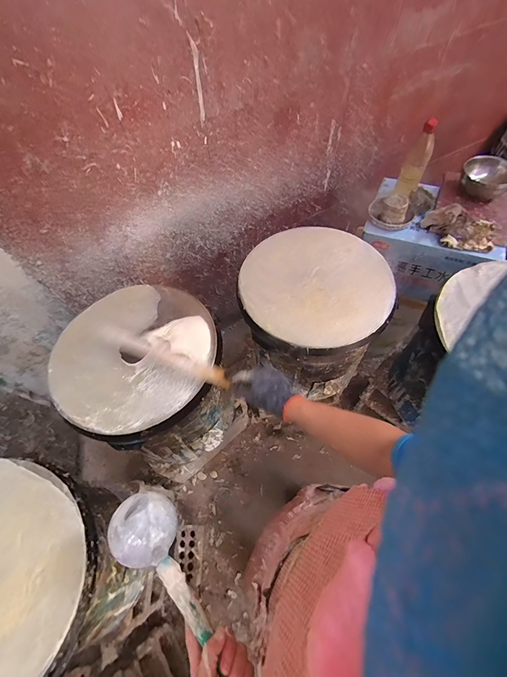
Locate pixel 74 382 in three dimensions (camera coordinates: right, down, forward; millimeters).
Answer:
(-393, 97, 703)

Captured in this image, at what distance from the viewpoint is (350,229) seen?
4.962 ft

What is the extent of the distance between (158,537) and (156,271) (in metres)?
0.91

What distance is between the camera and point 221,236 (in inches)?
48.02

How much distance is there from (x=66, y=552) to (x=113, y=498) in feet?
0.83

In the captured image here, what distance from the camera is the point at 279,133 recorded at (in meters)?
1.02

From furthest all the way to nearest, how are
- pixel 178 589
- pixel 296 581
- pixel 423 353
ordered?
pixel 423 353 → pixel 178 589 → pixel 296 581

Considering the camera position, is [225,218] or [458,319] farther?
[225,218]

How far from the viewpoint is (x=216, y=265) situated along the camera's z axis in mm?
1323

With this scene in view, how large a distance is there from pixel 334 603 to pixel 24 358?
1.33 metres

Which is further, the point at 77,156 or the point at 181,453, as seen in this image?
the point at 181,453

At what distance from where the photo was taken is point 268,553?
607mm

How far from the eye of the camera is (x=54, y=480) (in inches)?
23.81

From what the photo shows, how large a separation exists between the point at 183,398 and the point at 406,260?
2.620 ft

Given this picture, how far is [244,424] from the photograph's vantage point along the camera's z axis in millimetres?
1483

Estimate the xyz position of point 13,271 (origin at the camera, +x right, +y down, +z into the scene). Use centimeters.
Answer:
(-67.8, -18.8, 90.5)

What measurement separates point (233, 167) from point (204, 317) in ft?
1.81

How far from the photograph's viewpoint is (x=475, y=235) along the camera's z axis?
2.966ft

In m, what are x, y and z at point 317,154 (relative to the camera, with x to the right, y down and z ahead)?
(0.236, -0.677, 1.178)

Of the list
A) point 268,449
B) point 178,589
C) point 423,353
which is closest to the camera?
point 178,589

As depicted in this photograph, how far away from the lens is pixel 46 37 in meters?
0.60

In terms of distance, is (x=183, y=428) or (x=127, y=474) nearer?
(x=183, y=428)

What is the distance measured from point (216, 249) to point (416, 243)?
2.307ft
